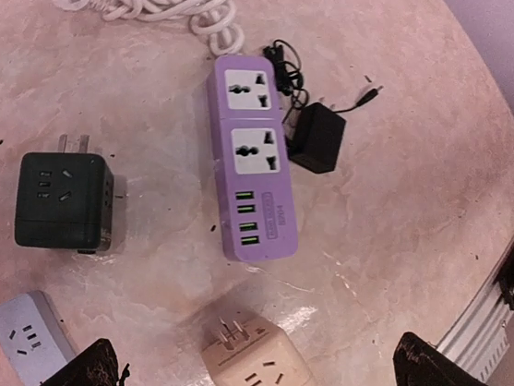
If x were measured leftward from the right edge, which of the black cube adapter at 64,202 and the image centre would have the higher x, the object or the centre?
the object
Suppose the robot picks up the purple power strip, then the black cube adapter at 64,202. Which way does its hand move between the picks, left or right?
left
